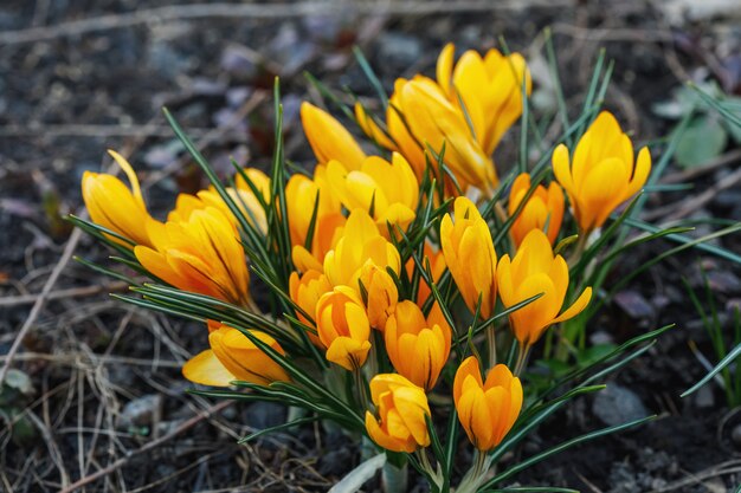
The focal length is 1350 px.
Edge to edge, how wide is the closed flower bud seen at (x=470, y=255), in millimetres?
roughly 14 millimetres
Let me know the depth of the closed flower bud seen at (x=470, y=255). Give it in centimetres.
About 37.5 centimetres from the camera.
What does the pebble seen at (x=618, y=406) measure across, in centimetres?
About 1.4 centimetres.
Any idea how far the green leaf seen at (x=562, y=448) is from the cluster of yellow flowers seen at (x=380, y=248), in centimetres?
7.9 centimetres or so.
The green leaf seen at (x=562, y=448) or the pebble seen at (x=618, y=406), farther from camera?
Farther: the pebble
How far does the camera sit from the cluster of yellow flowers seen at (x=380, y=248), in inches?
14.9 inches.
